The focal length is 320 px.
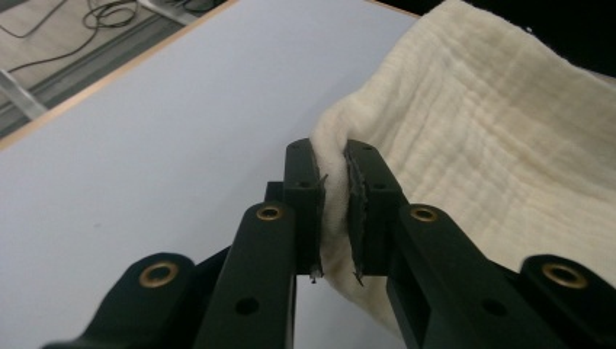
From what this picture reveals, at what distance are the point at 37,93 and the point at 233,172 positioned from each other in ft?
4.96

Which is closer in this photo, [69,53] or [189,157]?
[189,157]

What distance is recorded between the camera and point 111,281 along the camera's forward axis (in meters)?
0.20

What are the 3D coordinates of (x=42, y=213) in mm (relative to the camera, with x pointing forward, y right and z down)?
(232, -197, 28)

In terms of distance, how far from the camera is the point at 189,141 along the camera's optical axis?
0.865 feet

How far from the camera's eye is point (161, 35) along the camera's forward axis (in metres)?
1.49

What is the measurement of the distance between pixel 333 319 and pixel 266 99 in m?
0.19

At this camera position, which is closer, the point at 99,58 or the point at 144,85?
the point at 144,85

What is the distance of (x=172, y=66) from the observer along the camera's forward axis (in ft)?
1.05

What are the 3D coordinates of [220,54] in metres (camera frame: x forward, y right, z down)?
(0.327, -0.092, -0.125)

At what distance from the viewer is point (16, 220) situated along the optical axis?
22.9 cm

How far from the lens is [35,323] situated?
0.621ft

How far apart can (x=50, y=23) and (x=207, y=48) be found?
183.0 centimetres

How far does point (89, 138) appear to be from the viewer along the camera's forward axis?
0.886 ft

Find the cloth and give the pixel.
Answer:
(480, 137)

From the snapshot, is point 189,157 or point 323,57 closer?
point 189,157

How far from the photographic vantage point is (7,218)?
230 mm

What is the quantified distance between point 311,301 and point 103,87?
0.28 meters
